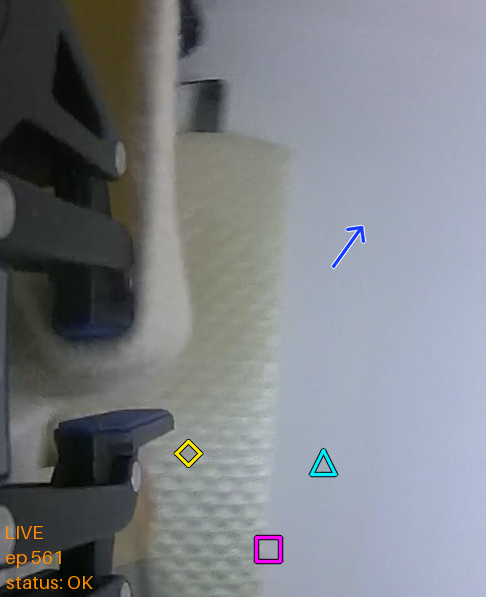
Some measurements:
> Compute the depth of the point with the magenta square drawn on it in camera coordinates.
1.36 m
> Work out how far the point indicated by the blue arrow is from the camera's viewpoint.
1.51 m
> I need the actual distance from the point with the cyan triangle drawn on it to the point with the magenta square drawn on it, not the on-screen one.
0.28 m
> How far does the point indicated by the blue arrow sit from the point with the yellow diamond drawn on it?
0.76 m
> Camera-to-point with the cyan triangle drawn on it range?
1.41 m
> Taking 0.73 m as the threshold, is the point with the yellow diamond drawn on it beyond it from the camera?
yep
